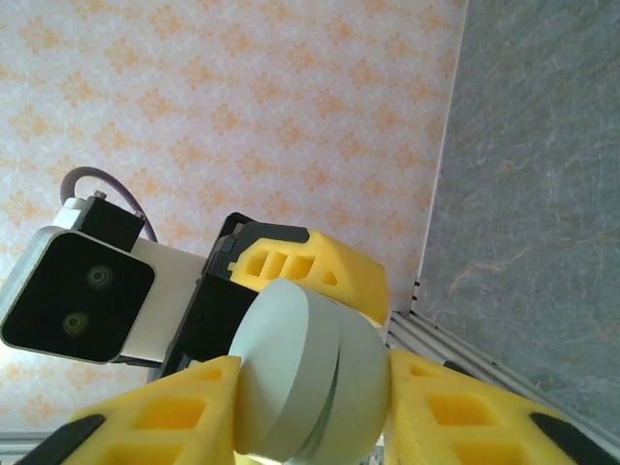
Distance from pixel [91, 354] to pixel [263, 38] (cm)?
68.6 centimetres.
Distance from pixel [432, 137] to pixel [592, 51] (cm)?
36.8 centimetres.
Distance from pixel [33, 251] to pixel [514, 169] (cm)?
55.7 centimetres.
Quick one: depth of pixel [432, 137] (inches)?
31.3 inches.
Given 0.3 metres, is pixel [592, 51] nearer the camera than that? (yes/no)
No.
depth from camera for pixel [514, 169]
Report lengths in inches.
20.7 inches.
